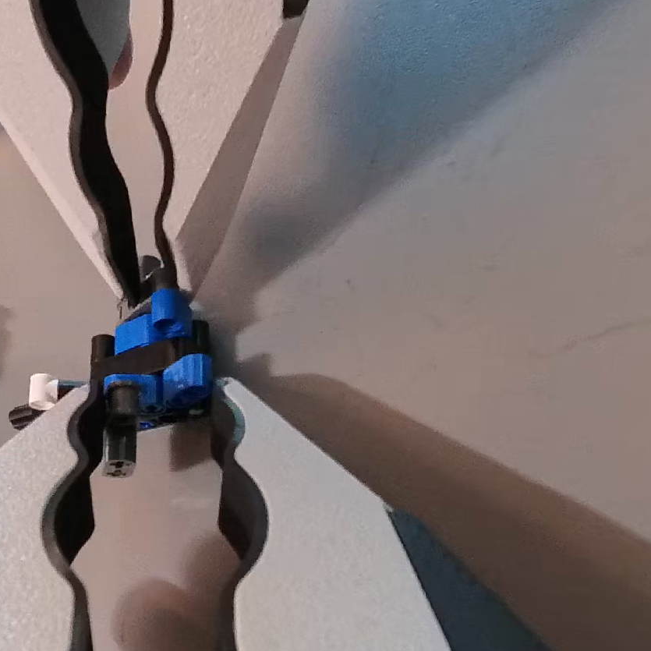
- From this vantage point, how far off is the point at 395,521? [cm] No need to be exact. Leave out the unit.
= 9
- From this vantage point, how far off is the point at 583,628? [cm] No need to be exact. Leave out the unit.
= 11
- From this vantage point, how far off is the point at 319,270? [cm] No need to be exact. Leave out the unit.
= 16
